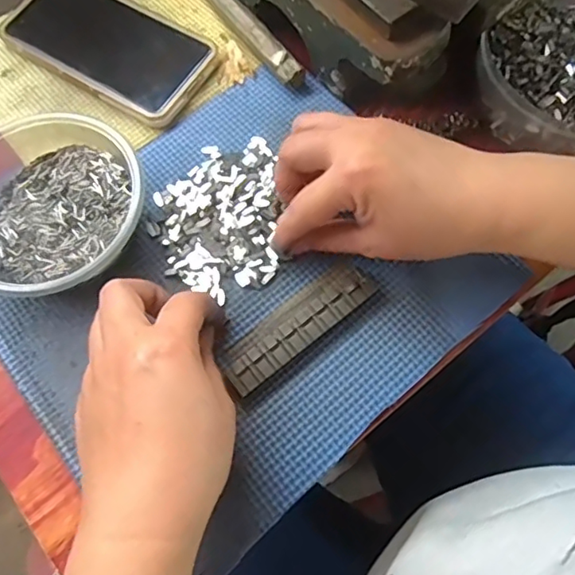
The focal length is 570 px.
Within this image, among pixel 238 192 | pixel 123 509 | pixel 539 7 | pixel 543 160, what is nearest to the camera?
pixel 123 509

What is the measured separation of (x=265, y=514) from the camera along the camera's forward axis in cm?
29.7

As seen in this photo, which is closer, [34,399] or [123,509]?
[123,509]

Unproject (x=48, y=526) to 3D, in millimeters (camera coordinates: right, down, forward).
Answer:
(-130, 130, 309)

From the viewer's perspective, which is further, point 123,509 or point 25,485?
point 25,485

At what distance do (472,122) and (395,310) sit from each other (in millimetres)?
148

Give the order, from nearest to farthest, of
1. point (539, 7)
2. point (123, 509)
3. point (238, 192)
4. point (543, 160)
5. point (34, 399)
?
point (123, 509), point (543, 160), point (34, 399), point (238, 192), point (539, 7)

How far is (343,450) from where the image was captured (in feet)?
1.031

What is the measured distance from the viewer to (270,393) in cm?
32.0

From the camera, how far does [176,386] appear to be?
24.8cm

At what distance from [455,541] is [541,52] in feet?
1.023

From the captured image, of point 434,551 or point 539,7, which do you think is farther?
point 539,7

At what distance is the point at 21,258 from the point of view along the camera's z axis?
330 mm

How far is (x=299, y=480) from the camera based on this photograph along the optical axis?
0.306 m

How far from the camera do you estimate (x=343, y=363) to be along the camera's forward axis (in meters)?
0.332

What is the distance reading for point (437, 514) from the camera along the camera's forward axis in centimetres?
37.2

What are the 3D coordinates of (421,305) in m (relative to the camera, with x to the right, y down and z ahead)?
(0.079, 0.011, 0.336)

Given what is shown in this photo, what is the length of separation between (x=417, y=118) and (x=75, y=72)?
24.3 centimetres

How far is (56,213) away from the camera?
1.103 feet

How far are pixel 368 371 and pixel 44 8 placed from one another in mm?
351

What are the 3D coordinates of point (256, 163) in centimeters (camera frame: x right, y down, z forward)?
(-2.0, -8.1, 36.9)

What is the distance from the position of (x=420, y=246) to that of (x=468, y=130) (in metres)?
0.132

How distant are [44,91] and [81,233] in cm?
14.0
